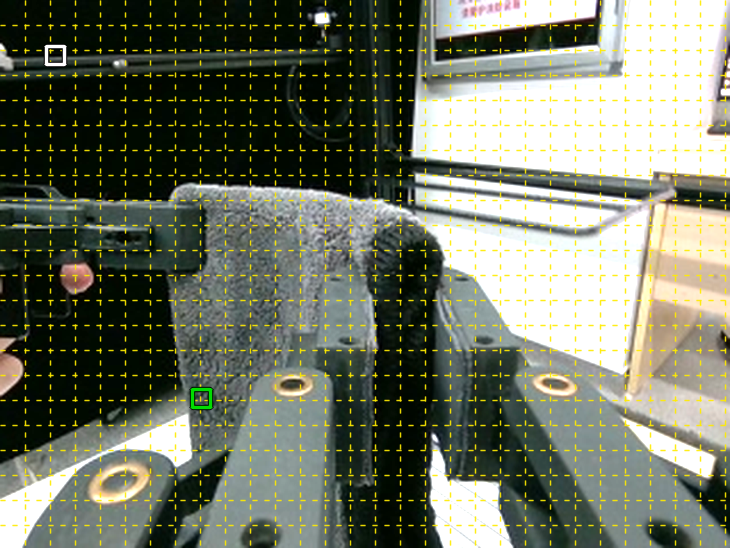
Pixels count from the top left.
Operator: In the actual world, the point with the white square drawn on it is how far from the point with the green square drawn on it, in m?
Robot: That's roughly 1.112 metres.
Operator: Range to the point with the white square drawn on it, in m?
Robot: 0.996 metres, roughly.
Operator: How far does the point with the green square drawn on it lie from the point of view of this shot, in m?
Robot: 0.186 metres, roughly.
